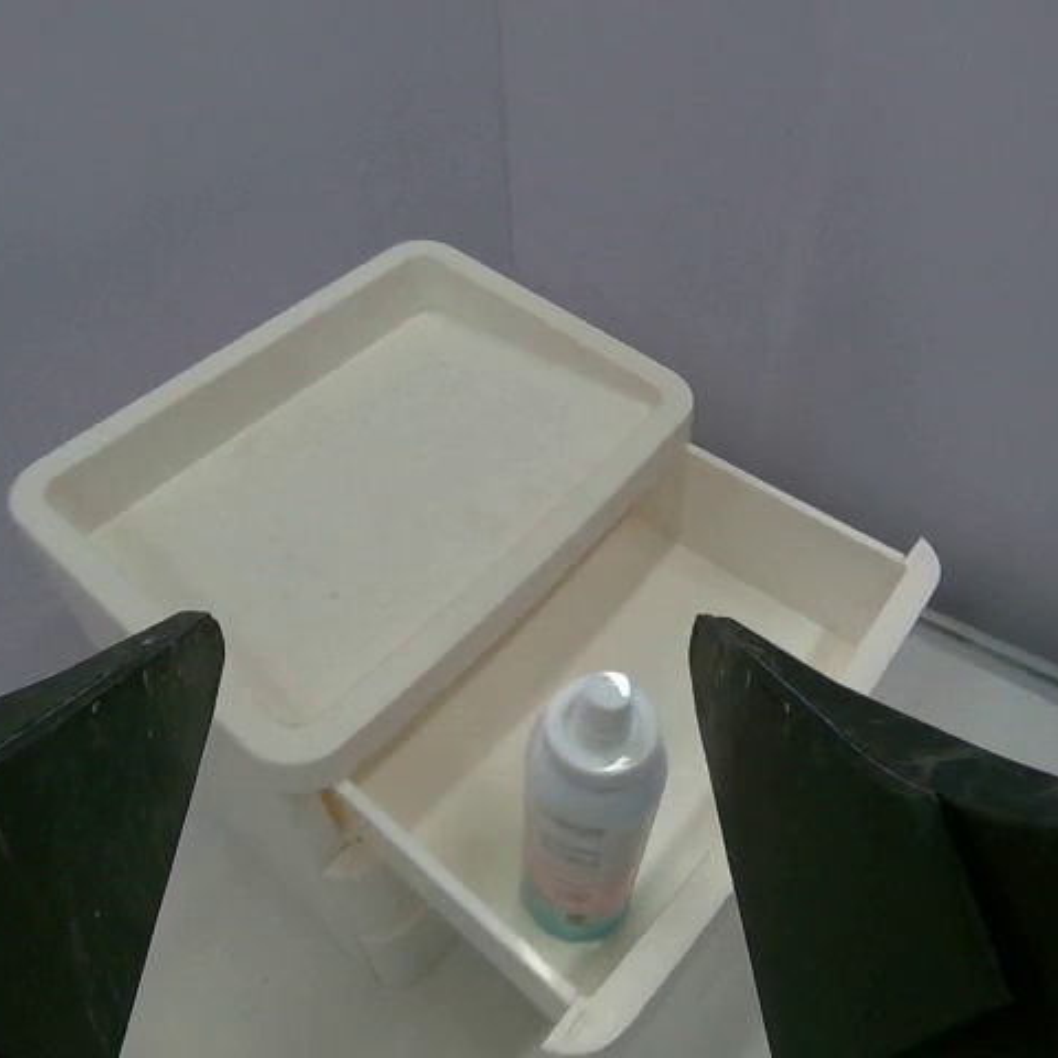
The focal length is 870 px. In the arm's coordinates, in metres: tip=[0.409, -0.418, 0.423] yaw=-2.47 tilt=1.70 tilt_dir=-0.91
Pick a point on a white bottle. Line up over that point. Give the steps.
White bottle: pixel (598, 770)
Where the gripper would land: (491, 964)
Gap right in the image: about 0.033 m
Gap up in the image: about 0.038 m
Image right, in the arm's axes = (cos(yaw), sin(yaw)) = (cos(-2.47), sin(-2.47)) = (-0.783, -0.622)
Image up, in the arm's axes = (-sin(yaw), cos(yaw)) = (0.622, -0.783)
Move = gap right * image right + gap up * image up = 0.033 * (-0.783, -0.622) + 0.038 * (0.622, -0.783) = (-0.002, -0.050) m
Goal = tip + move = (0.409, -0.418) + (-0.002, -0.050) = (0.407, -0.468) m
Distance to move = sqrt((-0.002)^2 + (-0.050)^2) = 0.050 m
Lined up to begin with (within 0.02 m)? 0.050 >= 0.02, so no
